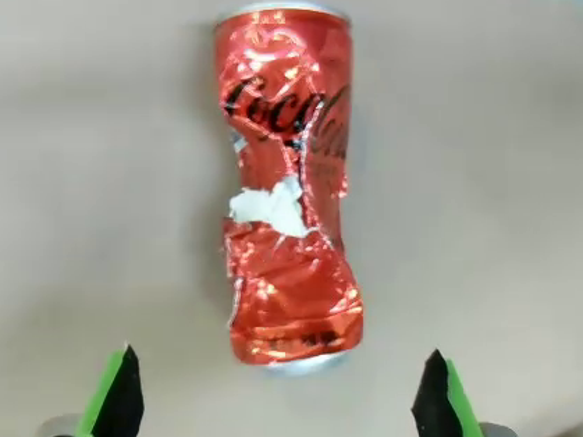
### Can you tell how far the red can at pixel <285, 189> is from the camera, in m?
Approximately 0.17 m.

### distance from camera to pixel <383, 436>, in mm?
Approximately 247 mm.

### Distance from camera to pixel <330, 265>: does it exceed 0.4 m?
No.

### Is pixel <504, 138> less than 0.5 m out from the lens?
Yes.

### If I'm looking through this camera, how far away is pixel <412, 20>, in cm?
Approximately 22 cm.

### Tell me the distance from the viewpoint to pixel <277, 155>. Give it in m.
Approximately 0.17 m.

